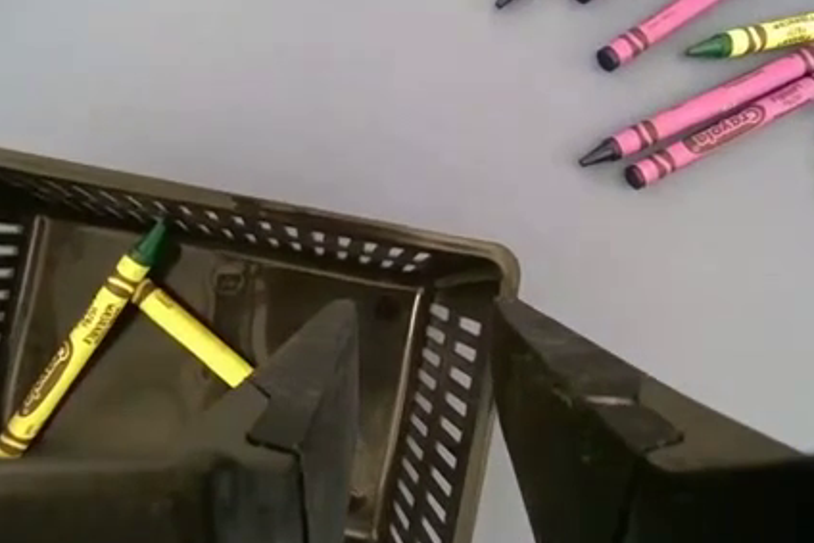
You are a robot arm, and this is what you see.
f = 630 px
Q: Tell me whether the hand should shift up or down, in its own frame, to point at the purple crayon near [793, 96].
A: Up
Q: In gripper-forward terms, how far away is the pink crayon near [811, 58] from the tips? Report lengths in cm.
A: 11.4cm
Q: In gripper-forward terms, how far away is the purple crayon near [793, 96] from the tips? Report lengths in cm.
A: 10.9cm
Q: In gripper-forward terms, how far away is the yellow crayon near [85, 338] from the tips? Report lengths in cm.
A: 6.9cm
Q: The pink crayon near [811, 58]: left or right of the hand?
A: Right
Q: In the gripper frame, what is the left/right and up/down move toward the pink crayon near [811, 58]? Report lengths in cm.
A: Right: 13.6cm / up: 3.7cm
